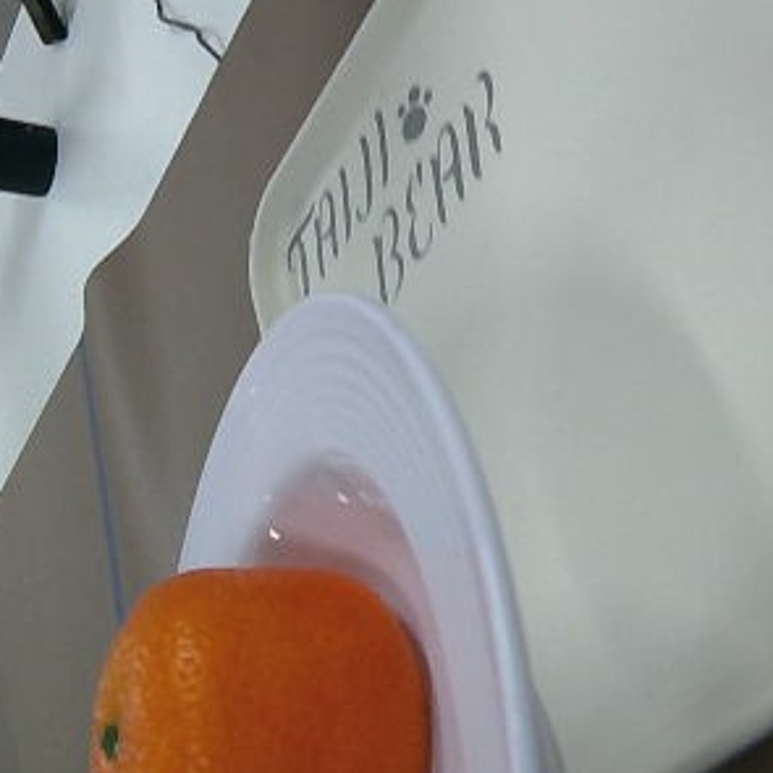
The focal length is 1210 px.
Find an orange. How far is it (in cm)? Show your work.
Pixel: (258, 750)
Edges: (90, 752), (428, 752)
Size in pixels = 428 − 90 = 338 px
Real size ≈ 5.7 cm
Distance = focal length × real size ÷ size in pixels = 1210 × 5.7 ÷ 338 = 20.4 cm
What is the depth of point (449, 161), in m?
0.387
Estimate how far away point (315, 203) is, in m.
0.462
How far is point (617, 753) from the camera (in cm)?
29.7
